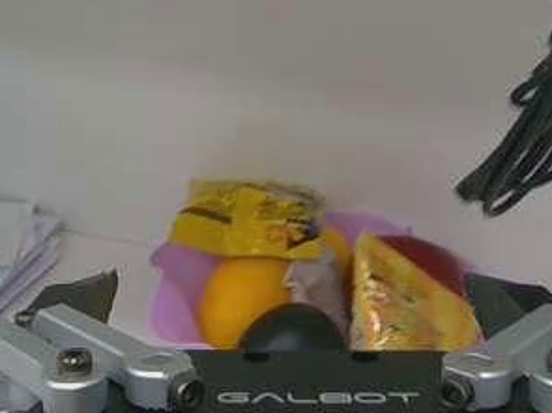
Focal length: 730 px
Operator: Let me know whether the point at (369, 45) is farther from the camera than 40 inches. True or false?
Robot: false
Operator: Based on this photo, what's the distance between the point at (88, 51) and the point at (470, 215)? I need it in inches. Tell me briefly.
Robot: About 11.8 inches apart.
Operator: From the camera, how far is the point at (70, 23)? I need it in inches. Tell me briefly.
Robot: That's 19.7 inches.
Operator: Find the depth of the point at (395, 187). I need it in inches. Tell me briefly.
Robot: Roughly 20.9 inches from the viewpoint.
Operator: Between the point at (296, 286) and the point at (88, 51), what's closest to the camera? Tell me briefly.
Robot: Should be the point at (296, 286).
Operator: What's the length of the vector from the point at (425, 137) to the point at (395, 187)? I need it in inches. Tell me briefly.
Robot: They're about 1.7 inches apart.
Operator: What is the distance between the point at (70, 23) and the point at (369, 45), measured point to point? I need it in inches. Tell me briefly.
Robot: Close to 8.2 inches.
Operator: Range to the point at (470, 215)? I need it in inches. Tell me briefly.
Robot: 21.2 inches from the camera.
